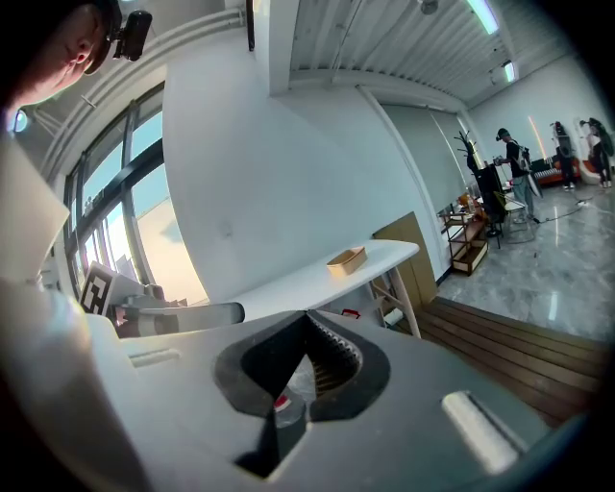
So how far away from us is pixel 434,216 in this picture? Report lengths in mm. 1353 mm
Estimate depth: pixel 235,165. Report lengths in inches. 40.2 in
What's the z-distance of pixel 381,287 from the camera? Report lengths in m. 1.196 m
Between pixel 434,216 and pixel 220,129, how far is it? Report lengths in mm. 2386 mm
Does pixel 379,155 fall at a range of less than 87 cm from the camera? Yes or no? no
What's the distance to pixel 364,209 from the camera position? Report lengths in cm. 120.3 cm
